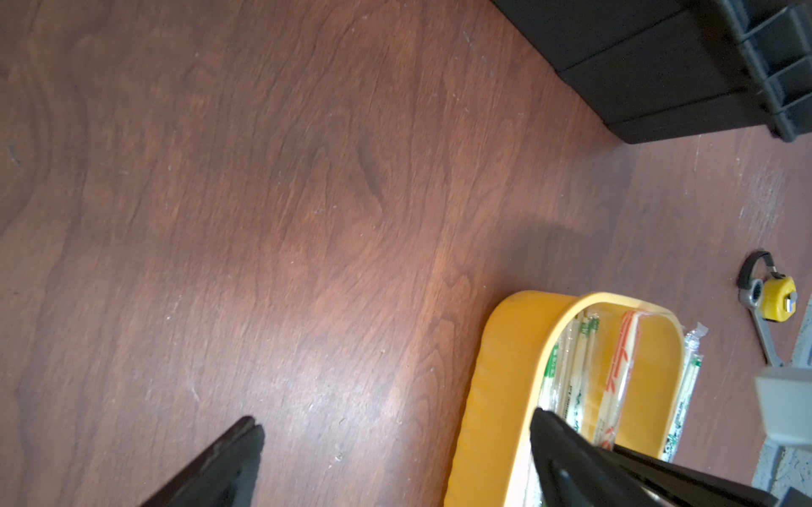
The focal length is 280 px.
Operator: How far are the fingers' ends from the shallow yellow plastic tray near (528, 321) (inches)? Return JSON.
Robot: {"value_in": 5.1}
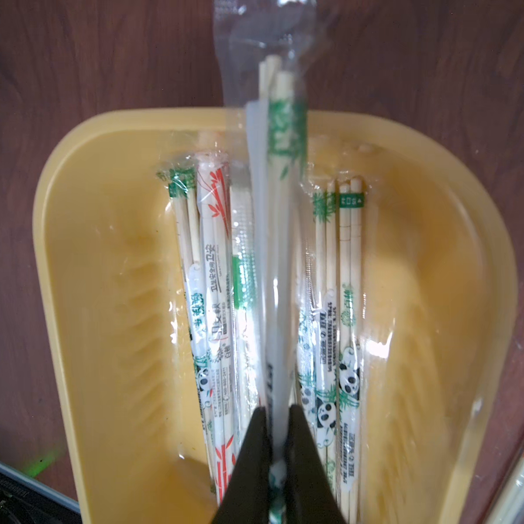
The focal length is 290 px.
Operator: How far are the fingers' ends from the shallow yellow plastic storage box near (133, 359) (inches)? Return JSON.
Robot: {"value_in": 4.3}
